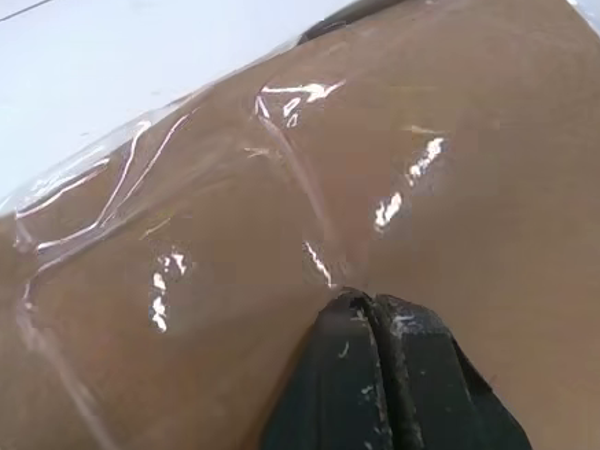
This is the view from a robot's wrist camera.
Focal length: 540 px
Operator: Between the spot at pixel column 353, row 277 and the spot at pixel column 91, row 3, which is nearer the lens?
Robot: Pretty sure it's the spot at pixel column 353, row 277.
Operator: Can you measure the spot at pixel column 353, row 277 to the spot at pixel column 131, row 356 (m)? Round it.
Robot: That's roughly 0.04 m.
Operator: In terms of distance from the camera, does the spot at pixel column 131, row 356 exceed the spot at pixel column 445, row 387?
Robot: Yes
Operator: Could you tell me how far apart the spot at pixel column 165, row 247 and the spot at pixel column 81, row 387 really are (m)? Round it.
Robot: I get 0.03 m.
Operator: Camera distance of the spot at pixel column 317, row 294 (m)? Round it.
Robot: Roughly 0.10 m.
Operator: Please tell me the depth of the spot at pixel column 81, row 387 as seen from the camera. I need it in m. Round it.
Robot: I'd say 0.09 m.
